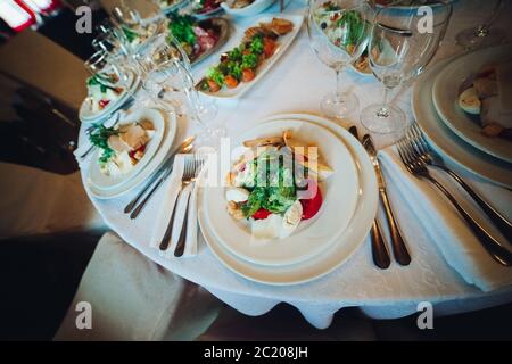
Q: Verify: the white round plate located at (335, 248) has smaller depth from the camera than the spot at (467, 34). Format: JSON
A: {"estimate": true}
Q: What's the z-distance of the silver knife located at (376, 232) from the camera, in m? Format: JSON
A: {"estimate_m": 0.431}
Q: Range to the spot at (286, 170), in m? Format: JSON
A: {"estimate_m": 0.459}
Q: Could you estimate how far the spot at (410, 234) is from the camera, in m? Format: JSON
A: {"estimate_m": 0.426}
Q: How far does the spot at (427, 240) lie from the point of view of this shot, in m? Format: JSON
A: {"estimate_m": 0.418}
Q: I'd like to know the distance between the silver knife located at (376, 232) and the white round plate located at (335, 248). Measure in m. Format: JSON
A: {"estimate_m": 0.061}
